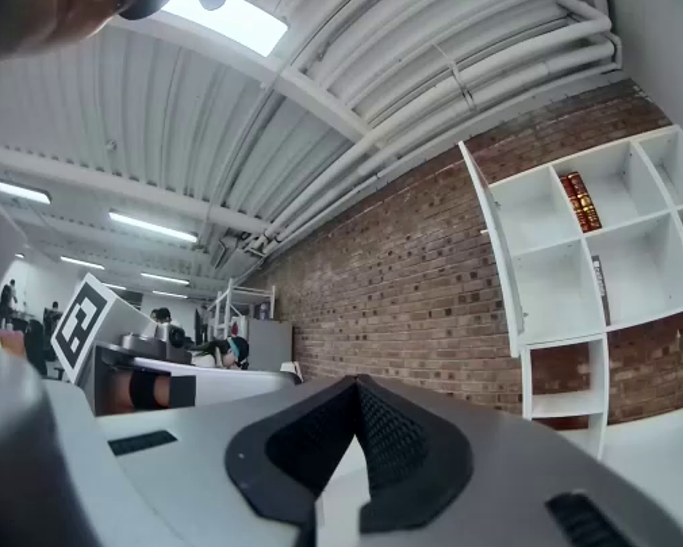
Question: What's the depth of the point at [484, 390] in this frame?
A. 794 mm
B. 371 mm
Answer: A

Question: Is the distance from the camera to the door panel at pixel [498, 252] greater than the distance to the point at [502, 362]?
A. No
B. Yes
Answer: A

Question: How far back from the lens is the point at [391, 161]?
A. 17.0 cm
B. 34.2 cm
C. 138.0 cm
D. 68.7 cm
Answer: C

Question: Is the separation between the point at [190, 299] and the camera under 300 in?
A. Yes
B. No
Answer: A

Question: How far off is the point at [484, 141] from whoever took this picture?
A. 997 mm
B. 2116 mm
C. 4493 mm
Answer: A

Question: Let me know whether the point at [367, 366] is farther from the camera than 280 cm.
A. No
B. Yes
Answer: A

